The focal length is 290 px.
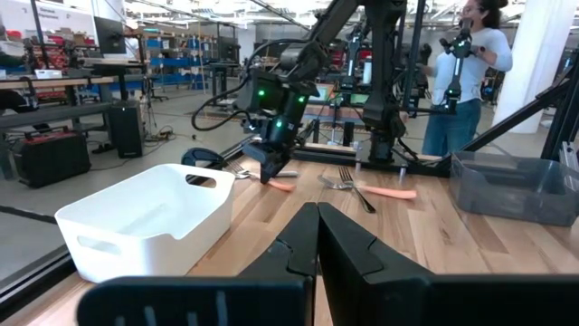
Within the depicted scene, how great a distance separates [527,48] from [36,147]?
504.2cm

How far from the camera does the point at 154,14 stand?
4.478 m

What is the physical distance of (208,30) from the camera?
4.643m

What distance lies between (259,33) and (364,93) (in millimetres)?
3380

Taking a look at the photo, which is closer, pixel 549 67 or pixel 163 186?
pixel 163 186

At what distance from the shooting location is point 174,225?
1.485 ft

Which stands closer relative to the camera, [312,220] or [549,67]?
[312,220]

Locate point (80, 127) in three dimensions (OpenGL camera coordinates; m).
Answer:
(-2.525, 0.463, -3.469)

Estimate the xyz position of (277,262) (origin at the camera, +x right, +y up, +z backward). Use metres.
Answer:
(-0.003, -0.020, -0.062)

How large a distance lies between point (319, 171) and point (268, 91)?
0.883 ft

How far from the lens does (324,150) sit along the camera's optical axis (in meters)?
0.821

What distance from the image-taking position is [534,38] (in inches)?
126.74

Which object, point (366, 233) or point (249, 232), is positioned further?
point (249, 232)

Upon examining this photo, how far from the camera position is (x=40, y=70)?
289.7 centimetres

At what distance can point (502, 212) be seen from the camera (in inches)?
20.18

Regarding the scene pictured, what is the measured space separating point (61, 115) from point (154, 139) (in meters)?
1.038

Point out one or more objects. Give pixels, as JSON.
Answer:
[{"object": "person", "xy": [466, 72]}]

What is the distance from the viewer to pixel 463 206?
53.8 centimetres
